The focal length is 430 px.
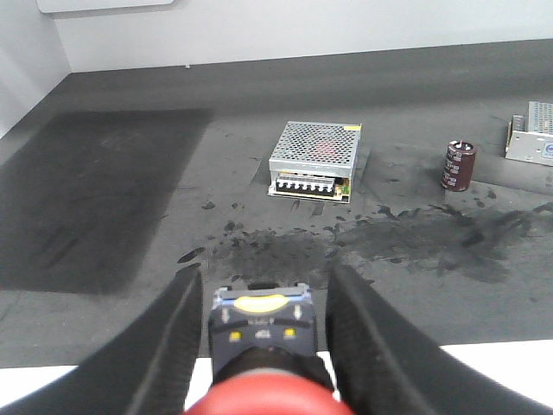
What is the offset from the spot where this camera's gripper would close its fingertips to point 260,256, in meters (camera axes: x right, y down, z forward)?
(-0.006, 0.038, 0.310)

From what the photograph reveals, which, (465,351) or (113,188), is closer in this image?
(465,351)

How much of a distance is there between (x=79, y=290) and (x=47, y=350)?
64mm

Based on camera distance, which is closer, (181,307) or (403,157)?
(181,307)

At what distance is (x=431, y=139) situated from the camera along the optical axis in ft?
1.978

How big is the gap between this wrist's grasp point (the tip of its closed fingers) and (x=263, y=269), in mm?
298

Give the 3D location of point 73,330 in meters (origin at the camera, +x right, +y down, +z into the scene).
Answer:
(-0.165, 0.122, 0.371)

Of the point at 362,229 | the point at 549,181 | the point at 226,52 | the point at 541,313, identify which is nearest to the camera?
the point at 541,313

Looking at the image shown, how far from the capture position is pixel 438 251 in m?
0.419

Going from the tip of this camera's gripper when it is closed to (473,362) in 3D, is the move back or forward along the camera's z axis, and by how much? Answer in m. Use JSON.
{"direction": "forward", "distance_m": 0.176}

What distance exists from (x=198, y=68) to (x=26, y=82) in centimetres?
32.8

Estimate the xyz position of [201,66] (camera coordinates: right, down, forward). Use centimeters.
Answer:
(-14.1, -26.9, 94.0)

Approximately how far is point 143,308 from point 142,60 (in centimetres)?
70.7

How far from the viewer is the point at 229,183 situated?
0.545 meters

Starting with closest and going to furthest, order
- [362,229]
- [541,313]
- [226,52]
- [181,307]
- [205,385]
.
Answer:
[181,307], [205,385], [541,313], [362,229], [226,52]

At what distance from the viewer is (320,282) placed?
1.300 feet

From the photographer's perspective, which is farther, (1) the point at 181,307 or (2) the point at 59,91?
(2) the point at 59,91

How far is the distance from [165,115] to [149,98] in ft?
0.302

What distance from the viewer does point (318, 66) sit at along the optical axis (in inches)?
34.87

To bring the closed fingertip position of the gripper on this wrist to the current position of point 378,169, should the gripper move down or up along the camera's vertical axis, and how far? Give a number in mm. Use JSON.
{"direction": "up", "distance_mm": 56}

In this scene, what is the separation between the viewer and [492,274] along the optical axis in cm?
39.1

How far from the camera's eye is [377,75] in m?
0.821

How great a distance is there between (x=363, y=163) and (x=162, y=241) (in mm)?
275

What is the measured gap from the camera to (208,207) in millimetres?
505

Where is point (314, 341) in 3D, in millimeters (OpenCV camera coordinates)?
(12, 37, 104)

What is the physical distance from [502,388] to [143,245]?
424 mm

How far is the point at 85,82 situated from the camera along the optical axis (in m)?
0.901
